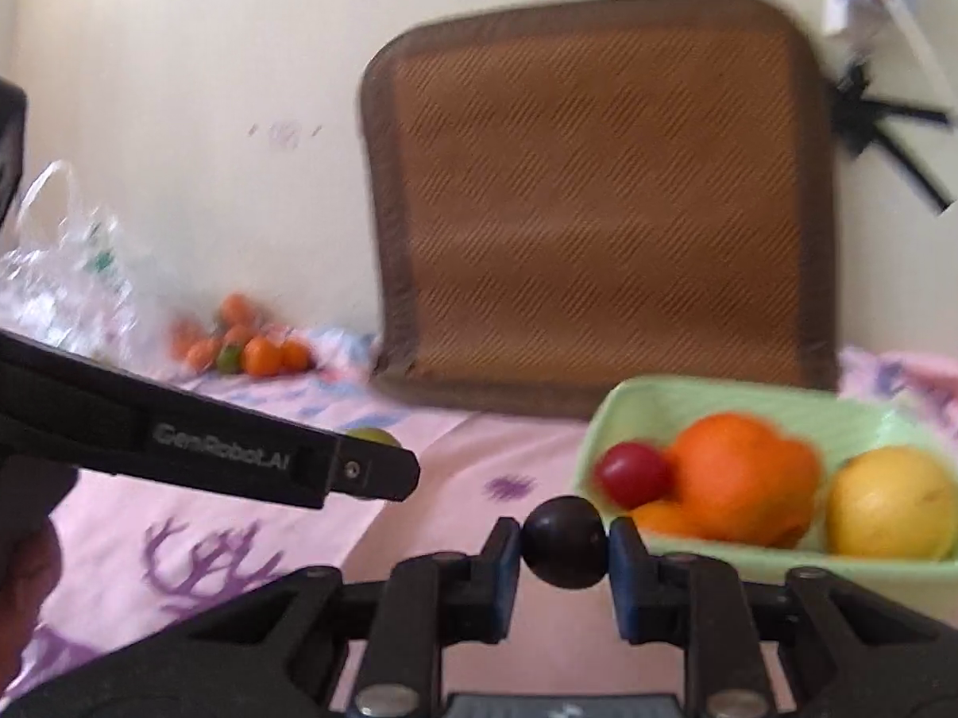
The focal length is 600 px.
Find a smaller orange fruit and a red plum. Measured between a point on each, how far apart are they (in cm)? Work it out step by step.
Smaller orange fruit: at (661, 515), depth: about 21.2 cm
Red plum: at (631, 473), depth: about 22.6 cm
Offset in the image plane: about 1.7 cm
Depth offset = 22.6 - 21.2 = 1.4 cm
Distance = sqrt(offset in the image plane^2 + depth offset^2) = sqrt(1.7^2 + 1.4^2) = 2.2 cm
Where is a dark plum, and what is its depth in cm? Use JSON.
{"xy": [565, 542], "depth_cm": 12.7}
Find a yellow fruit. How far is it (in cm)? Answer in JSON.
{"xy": [894, 503], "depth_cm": 20.0}
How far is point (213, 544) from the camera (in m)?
0.240
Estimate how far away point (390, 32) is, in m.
0.439
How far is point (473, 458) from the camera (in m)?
0.347
